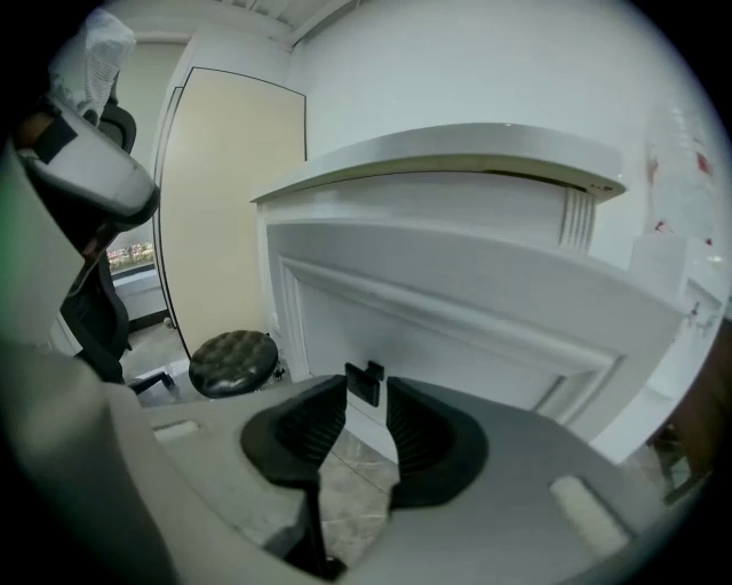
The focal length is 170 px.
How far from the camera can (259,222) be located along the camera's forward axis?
648 millimetres

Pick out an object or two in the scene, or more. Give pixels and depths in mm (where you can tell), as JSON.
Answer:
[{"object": "counter", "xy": [446, 154], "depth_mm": 178}, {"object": "door", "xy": [458, 303]}, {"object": "black handle", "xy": [366, 386]}]

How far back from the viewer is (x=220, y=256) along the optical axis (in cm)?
71.3

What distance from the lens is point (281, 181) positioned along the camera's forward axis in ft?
1.370

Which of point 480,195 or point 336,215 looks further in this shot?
point 336,215

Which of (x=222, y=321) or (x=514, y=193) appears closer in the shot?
(x=514, y=193)

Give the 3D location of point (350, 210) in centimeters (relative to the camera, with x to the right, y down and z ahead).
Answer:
(-3.7, -17.5, 34.7)

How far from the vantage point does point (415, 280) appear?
3.45 inches

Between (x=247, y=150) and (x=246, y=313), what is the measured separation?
0.962m

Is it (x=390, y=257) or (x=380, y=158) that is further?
(x=380, y=158)

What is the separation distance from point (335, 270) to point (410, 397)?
8.3cm

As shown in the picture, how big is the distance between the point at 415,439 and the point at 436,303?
0.223ft

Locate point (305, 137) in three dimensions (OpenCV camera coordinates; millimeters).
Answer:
(-452, -1135, 972)

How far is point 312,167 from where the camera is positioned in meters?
0.327

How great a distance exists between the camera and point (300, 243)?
0.392 ft

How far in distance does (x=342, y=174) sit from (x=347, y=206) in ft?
0.222

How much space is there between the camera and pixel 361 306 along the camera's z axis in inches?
4.31

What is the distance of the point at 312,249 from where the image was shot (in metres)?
0.114
